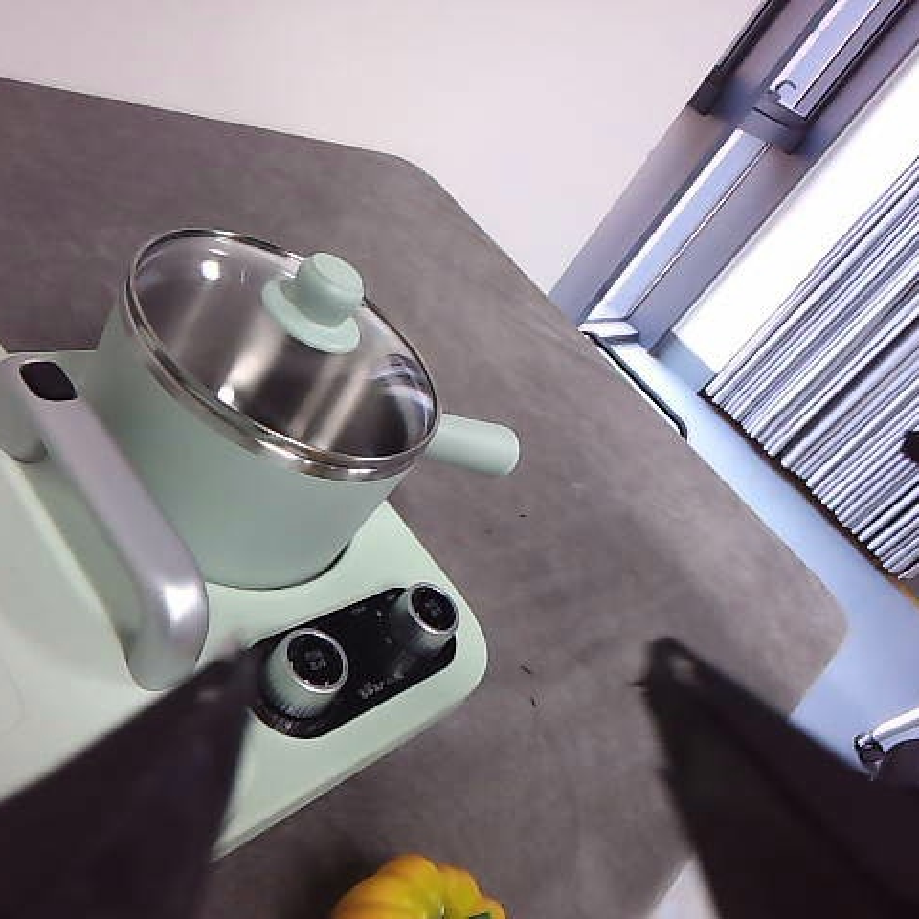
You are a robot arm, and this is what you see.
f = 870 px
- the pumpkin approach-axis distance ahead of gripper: 0.160 m
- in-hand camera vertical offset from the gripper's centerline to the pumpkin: 0.209 m down
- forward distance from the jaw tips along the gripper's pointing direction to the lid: 0.276 m
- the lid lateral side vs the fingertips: left
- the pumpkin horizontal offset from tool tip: 0.018 m to the left
